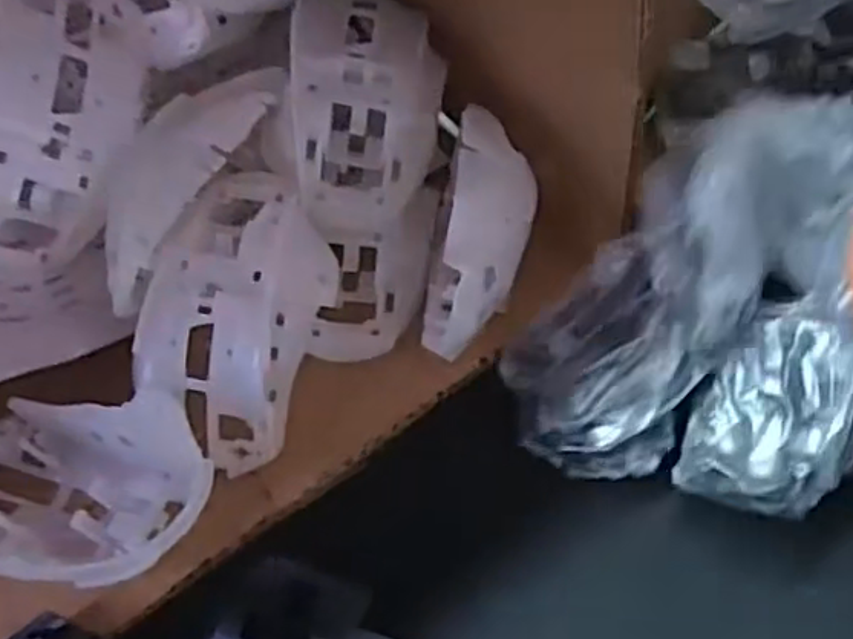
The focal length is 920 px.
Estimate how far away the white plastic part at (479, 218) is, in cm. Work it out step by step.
Opposite edges: (498, 121), (446, 361)
Actual span ≈ 9.4 cm
Apparent span = sqrt((498 - 446)^2 + (361 - 121)^2) = 246 px
Depth = focal length * actual span / apparent span = 920 * 9.4 / 246 = 35.2 cm
